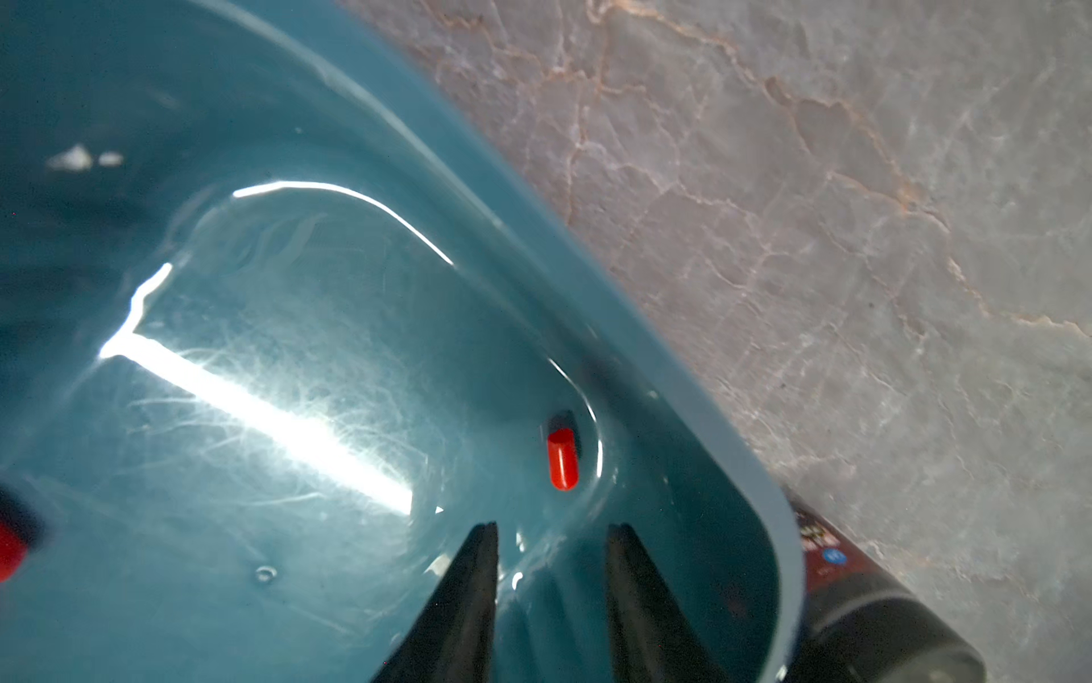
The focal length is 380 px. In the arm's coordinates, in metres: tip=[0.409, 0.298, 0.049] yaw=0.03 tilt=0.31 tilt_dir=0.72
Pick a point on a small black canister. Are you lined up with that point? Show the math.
Small black canister: pixel (874, 621)
Spot straight below the gripper: (527, 471)
Offset right in the image ≈ 0.096 m
Offset up in the image ≈ -0.033 m
Image right, in the arm's axes = (cos(yaw), sin(yaw)) = (cos(0.03), sin(0.03)) = (1.000, 0.030)
Image up, in the arm's axes = (-sin(yaw), cos(yaw)) = (-0.030, 1.000)
Move = offset right * image right + offset up * image up = 0.096 * (1.000, 0.030) + (-0.033) * (-0.030, 1.000) = (0.097, -0.030) m
Target = tip + move = (0.409, 0.298) + (0.097, -0.030) = (0.506, 0.268) m
Length of the move = sqrt(0.097^2 + (-0.030)^2) = 0.102 m
Lined up (within 0.02 m)? 0.102 >= 0.02, so no
